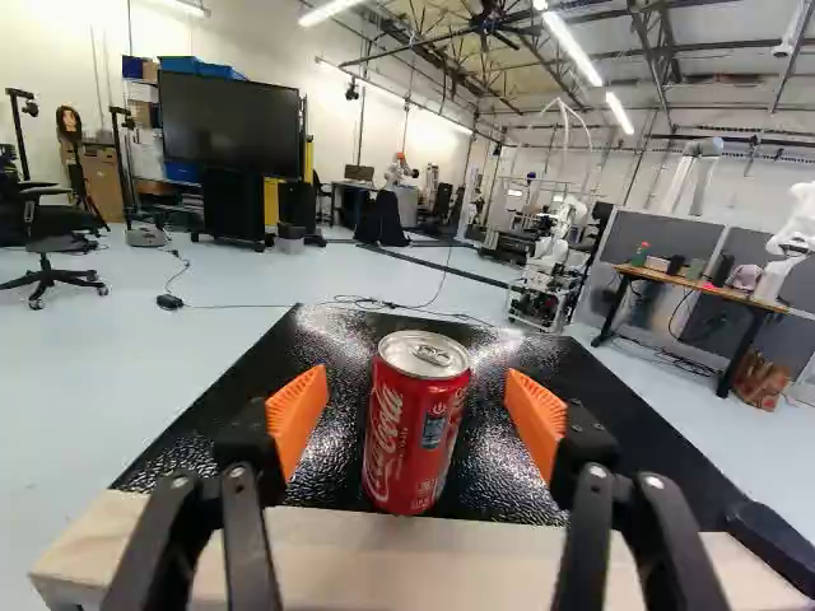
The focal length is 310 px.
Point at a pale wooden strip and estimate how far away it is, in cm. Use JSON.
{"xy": [420, 549], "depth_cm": 17.4}
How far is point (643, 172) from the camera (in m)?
5.960
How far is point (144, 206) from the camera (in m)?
4.308
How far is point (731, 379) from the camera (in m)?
2.226
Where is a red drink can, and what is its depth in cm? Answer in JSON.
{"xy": [419, 427], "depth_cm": 16.2}
